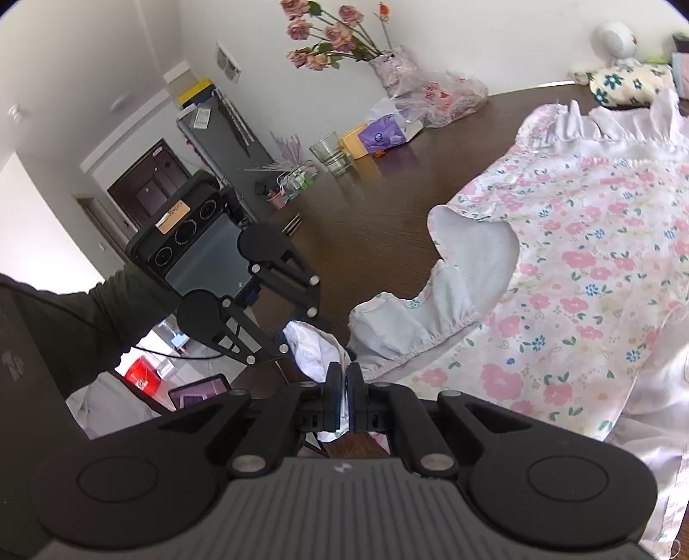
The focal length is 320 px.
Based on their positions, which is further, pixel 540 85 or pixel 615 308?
pixel 540 85

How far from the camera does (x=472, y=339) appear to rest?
0.662 feet

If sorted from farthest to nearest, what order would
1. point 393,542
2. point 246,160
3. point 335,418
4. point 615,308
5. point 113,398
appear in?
point 246,160 → point 113,398 → point 615,308 → point 335,418 → point 393,542

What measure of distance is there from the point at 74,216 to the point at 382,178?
11.383 feet

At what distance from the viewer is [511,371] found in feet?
0.546

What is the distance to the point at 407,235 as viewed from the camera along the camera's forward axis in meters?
0.377

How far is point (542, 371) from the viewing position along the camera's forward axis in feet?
0.500

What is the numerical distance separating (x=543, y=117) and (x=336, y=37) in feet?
2.210

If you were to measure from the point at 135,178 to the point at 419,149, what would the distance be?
4347 millimetres

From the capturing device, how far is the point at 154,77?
2.730 meters

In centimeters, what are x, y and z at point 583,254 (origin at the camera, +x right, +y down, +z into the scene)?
(17.6, -2.8, 18.9)

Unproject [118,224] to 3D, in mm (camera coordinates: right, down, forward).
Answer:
(-3038, -902, 3478)

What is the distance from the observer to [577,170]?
0.250 meters

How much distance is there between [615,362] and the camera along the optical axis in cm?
12.4

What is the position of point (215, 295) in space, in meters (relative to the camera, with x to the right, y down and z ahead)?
(-0.113, 0.003, 0.266)

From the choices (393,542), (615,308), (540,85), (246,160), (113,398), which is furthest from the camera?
(246,160)

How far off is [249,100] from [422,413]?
282.5 cm

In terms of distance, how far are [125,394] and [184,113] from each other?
3.017 metres

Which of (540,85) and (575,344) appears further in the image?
(540,85)

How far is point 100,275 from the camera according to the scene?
2398 mm

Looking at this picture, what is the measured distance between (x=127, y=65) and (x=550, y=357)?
390.4cm

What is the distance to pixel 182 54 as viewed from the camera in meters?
2.540

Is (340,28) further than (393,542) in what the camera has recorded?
Yes
